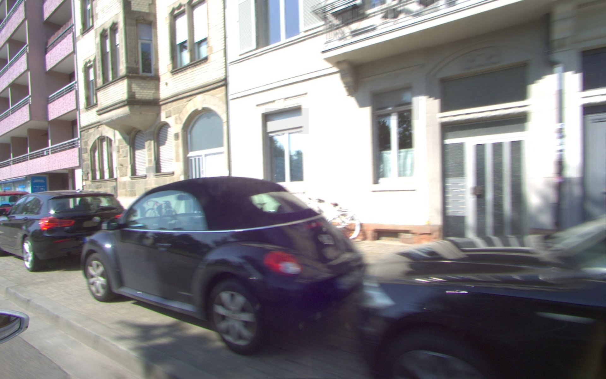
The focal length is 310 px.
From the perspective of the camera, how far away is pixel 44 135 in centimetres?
2101

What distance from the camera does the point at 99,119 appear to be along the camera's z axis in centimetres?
1450

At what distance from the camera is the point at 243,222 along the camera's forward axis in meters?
2.83

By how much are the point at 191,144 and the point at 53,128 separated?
13563 mm

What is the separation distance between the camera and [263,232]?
2770 mm

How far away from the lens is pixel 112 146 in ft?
46.4

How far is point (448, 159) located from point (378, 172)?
5.06 ft

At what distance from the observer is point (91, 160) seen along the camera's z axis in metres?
15.1

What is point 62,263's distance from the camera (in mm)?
6251

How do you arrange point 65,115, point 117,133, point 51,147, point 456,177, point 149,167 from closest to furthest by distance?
point 456,177
point 149,167
point 117,133
point 65,115
point 51,147

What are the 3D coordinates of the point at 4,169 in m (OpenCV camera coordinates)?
(-24.41, -2.00, 25.29)

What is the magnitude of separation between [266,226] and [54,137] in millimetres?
21808

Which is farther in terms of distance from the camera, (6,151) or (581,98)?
(6,151)

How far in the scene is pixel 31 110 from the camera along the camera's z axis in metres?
18.0

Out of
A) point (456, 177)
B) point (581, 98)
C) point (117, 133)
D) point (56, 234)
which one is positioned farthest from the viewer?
point (117, 133)

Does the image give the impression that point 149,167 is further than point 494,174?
Yes

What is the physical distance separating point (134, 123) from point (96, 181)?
199 inches

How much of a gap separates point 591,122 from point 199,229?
6.39 meters

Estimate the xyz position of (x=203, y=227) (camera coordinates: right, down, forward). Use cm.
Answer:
(-93, 29, 289)

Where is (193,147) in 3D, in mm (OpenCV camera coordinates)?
(-3953, -1673, 11150)

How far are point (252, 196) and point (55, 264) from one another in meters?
5.50

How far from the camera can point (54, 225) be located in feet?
18.2

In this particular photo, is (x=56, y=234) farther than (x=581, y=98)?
Yes
